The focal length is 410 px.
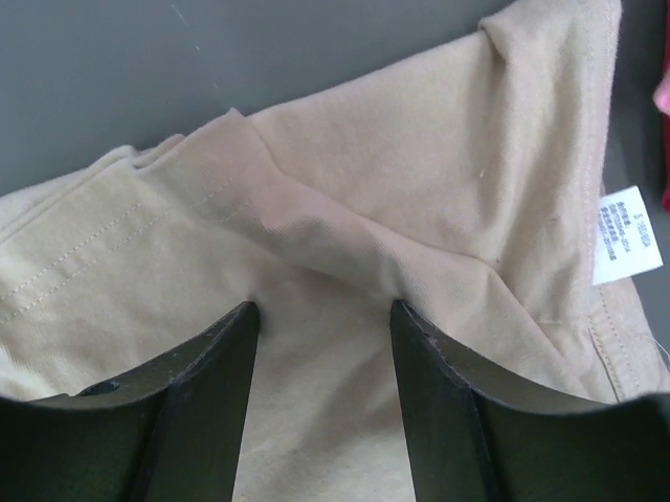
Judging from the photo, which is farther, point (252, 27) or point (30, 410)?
point (252, 27)

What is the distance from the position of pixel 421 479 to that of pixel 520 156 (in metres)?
0.104

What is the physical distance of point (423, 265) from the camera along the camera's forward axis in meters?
0.143

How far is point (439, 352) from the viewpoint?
96 millimetres

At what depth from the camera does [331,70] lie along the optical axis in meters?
0.147

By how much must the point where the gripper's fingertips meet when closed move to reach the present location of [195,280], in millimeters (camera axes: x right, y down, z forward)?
(-47, -10, 1)

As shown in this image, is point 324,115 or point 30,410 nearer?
point 30,410

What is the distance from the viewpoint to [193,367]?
8.5 centimetres

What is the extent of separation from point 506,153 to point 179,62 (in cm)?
11.8

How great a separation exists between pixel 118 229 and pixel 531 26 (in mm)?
153

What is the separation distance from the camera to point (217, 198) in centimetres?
13.5

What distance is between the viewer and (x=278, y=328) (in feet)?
0.486

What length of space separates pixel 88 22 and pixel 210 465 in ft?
0.490

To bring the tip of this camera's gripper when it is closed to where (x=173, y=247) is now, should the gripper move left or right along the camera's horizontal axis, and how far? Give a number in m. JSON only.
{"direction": "left", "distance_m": 0.055}

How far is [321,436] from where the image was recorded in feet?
0.514

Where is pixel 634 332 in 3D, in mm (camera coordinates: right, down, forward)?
(120, 31, 163)

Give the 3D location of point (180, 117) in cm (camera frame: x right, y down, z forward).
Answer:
(-5.5, -4.9, 14.6)

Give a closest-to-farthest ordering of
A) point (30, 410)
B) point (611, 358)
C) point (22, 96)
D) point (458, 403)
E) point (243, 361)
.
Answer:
point (30, 410)
point (458, 403)
point (243, 361)
point (22, 96)
point (611, 358)

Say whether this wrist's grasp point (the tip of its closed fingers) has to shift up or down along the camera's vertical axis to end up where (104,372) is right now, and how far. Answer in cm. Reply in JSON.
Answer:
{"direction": "down", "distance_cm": 2.4}

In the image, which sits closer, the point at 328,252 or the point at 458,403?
the point at 458,403

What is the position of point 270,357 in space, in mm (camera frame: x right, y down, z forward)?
(-24, 38, 151)

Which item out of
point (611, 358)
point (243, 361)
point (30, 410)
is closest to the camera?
point (30, 410)

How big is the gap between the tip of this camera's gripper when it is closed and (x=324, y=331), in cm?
0.8

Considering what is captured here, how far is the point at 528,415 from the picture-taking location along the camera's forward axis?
49 mm

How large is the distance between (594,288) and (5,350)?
0.724 ft

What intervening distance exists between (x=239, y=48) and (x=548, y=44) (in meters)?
0.102

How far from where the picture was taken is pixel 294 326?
14.8 centimetres
